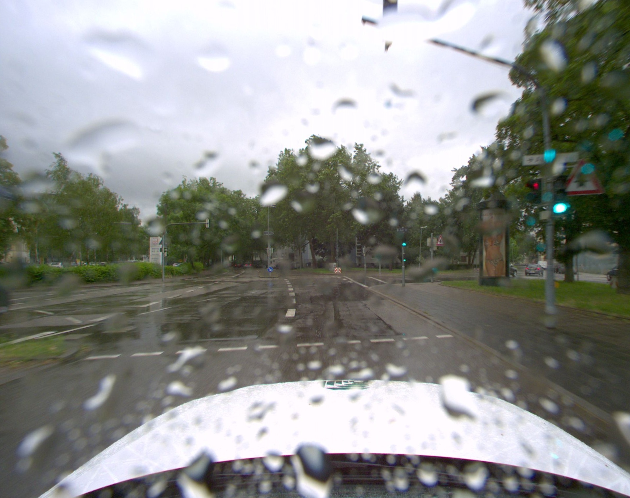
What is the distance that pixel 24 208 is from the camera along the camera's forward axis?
24.5 meters

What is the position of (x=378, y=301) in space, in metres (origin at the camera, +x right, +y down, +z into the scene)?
(2.45, 1.96, 11.81)

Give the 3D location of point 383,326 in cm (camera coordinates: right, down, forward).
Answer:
(160, 176, 720)

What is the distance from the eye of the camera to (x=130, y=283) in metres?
26.1

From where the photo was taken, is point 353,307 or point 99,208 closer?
point 353,307

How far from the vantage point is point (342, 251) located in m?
70.5

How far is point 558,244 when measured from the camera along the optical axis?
19.4 meters

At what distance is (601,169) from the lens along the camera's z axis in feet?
34.6

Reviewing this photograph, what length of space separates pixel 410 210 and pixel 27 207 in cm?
5890

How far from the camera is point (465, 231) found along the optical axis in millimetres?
45487

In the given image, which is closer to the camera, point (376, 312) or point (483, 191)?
point (376, 312)

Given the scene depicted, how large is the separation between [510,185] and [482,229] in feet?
10.8

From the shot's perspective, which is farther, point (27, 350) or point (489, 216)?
point (489, 216)

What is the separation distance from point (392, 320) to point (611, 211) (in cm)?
960

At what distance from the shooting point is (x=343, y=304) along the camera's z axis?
11456mm

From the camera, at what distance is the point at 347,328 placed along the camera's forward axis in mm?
7340

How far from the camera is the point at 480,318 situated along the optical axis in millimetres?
7747

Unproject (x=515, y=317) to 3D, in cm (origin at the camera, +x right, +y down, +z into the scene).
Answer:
(499, 168, 750)

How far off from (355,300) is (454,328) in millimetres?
5556

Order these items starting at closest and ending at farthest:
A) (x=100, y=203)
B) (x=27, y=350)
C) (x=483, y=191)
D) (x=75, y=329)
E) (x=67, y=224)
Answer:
1. (x=27, y=350)
2. (x=75, y=329)
3. (x=483, y=191)
4. (x=67, y=224)
5. (x=100, y=203)

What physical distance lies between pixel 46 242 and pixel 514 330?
42457 mm

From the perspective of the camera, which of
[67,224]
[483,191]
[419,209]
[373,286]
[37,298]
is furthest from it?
[419,209]

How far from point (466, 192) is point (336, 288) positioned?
26.1 meters
